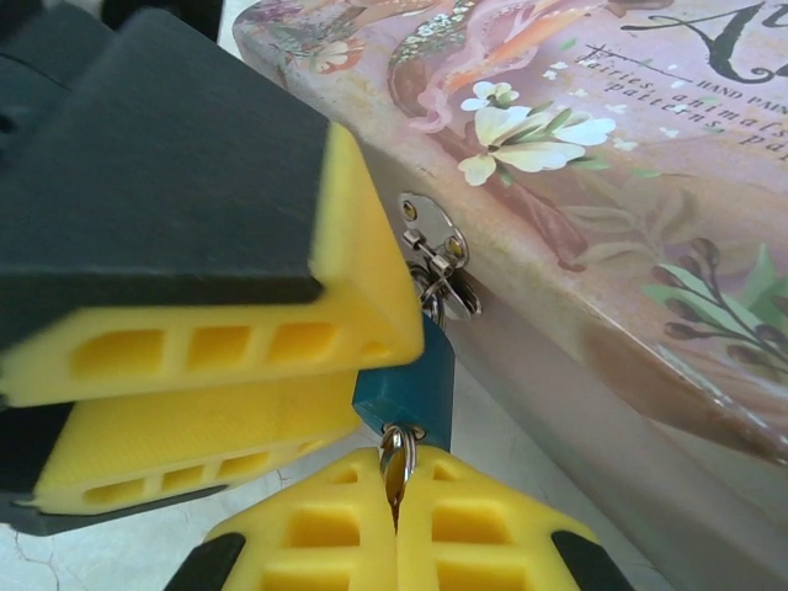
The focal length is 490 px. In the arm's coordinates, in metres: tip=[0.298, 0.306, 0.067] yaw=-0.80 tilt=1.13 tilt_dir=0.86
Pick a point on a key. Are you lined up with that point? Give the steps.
Key: pixel (395, 474)
Going straight down, the gripper lands at: (396, 479)
Error right in the image ≈ 0.003 m
Error up in the image ≈ -0.003 m
Image right, in the arm's axes = (cos(yaw), sin(yaw)) = (cos(-0.80), sin(-0.80)) = (0.697, -0.717)
Image up, in the arm's axes = (-sin(yaw), cos(yaw)) = (0.717, 0.697)
Move = error right × image right + error up × image up = 0.003 × (0.697, -0.717) + (-0.003) × (0.717, 0.697) = (0.000, -0.004) m
Target = tip + move = (0.298, 0.306) + (0.000, -0.004) = (0.298, 0.302) m
Distance to move = √(0.000² + (-0.004)²) = 0.004 m
Lined up (within 0.02 m)? 0.004 < 0.02, so yes
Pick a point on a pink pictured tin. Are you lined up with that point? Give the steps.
Pink pictured tin: pixel (591, 174)
Going straight down, the gripper lands at: (396, 479)
Error right in the image ≈ 0.045 m
Error up in the image ≈ 0.044 m
Image right, in the arm's axes = (cos(yaw), sin(yaw)) = (cos(-0.80), sin(-0.80)) = (0.697, -0.717)
Image up, in the arm's axes = (-sin(yaw), cos(yaw)) = (0.717, 0.697)
Move = error right × image right + error up × image up = 0.045 × (0.697, -0.717) + 0.044 × (0.717, 0.697) = (0.063, -0.002) m
Target = tip + move = (0.298, 0.306) + (0.063, -0.002) = (0.361, 0.304) m
Distance to move = √(0.063² + (-0.002)²) = 0.063 m
Lined up (within 0.02 m)? 0.063 ≥ 0.02, so no
